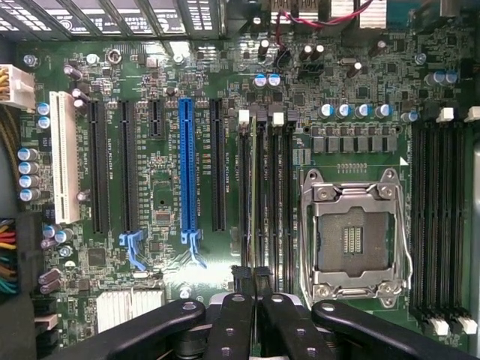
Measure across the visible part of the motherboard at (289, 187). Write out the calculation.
Physical span ≈ 31.4 cm
Endpoints: (23, 193), (471, 183)
Span in pixels = √((471 − 23)² + (193 − 183)²) = 448 px
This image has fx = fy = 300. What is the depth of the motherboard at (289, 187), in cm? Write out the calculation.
Depth = focal length × physical span / span in pixels = 300 × 31.4 / 448 = 21.0 cm
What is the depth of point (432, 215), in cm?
21.1
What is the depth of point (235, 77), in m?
0.205
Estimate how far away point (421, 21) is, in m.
0.203
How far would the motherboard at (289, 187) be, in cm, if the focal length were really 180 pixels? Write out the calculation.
Depth = focal length × physical span / span in pixels = 180 × 31.4 / 448 = 12.6 cm
